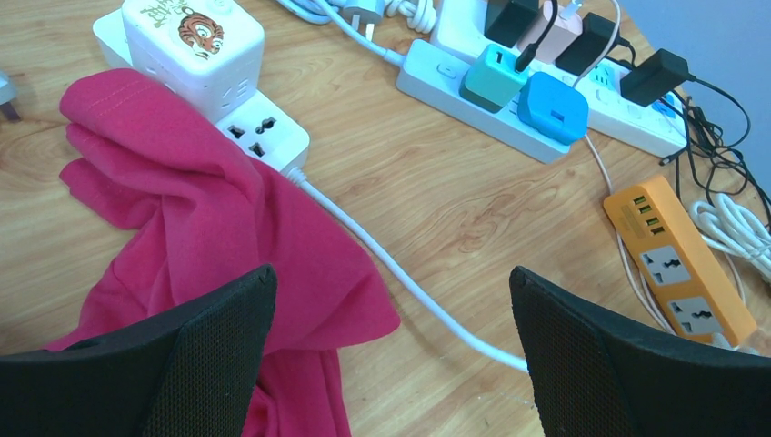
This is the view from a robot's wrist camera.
<question>Right or left: which way would the orange power strip need to move to be horizontally centred in the frame?
(a) left
(b) right</question>
<answer>a</answer>
<question>When the orange power strip is moved to the pink cloth located at column 165, row 177, does it go right or left in the photo?
(a) left
(b) right</question>
<answer>a</answer>
<question>The pink cloth located at column 165, row 177 doesn't move, so does the orange power strip have to travel farther from the camera or closer to the camera to get to it?
(a) farther
(b) closer</question>
<answer>b</answer>
